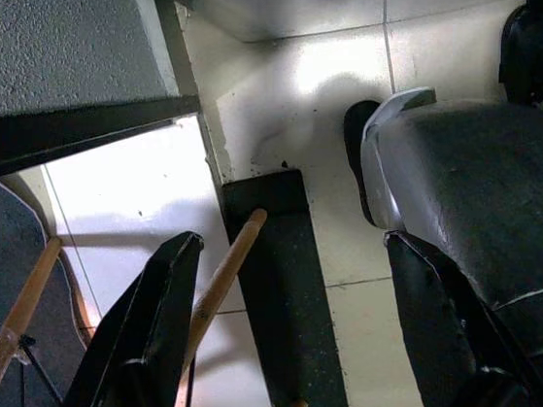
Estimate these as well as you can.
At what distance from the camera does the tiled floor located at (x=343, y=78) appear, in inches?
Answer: 23.0
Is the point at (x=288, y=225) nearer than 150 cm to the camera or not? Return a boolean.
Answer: true
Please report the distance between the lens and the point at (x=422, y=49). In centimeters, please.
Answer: 56.1
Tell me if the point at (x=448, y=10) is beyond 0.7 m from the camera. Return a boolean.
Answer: false
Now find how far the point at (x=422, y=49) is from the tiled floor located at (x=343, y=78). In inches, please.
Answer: 4.6
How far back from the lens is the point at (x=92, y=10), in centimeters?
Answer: 35.9
